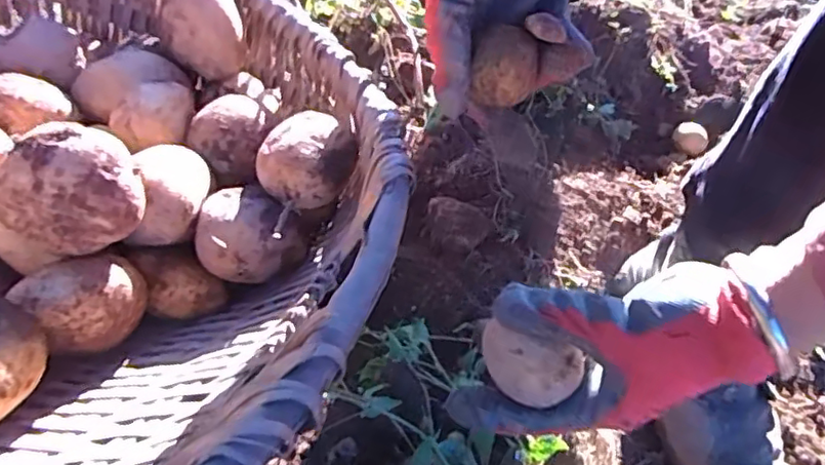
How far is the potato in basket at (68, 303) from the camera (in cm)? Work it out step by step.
Edges: (5, 296), (147, 296)
True span ≈ 7.4 cm
Apparent span = 147 − 5 = 142 px
Focal length ≈ 620 px
Distance = focal length × true span ÷ apparent span = 620 × 7.4 ÷ 142 = 32.3 cm
